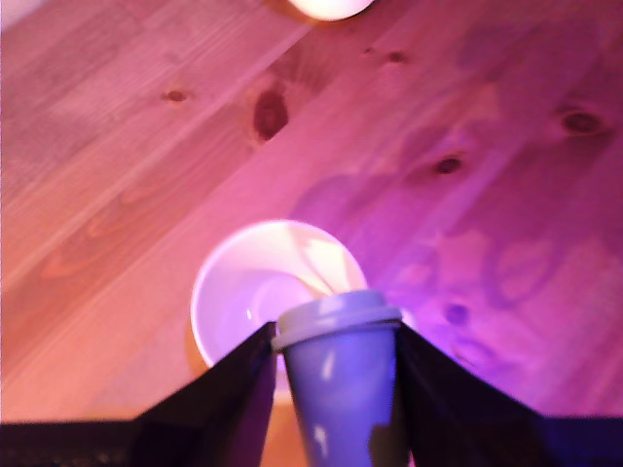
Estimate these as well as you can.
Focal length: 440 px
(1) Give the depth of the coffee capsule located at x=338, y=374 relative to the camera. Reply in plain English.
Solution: The depth of the coffee capsule located at x=338, y=374 is 3.8 inches.
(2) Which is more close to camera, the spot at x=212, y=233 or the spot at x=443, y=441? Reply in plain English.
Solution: Of the spot at x=212, y=233 and the spot at x=443, y=441, the one in front from the camera's view is the spot at x=443, y=441.
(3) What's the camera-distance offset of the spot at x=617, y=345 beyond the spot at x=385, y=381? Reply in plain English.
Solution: Relative to the spot at x=385, y=381, the spot at x=617, y=345 is further back by 6.7 inches.
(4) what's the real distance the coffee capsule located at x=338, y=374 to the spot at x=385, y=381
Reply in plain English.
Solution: The straight-line distance between the coffee capsule located at x=338, y=374 and the spot at x=385, y=381 is 0.5 inches.
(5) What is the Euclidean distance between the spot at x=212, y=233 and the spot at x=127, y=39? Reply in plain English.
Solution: In the real scene, the spot at x=212, y=233 and the spot at x=127, y=39 are separated by 7.3 inches, point to point.
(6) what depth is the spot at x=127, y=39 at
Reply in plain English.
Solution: The spot at x=127, y=39 is at a depth of 14.0 inches.
